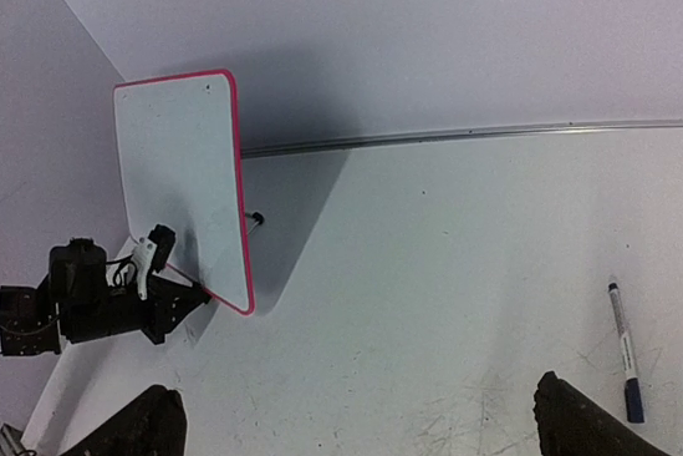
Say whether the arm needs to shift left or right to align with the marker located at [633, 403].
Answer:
right
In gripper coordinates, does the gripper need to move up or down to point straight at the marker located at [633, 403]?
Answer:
Down.
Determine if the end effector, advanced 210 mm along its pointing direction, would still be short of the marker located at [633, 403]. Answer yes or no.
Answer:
No.
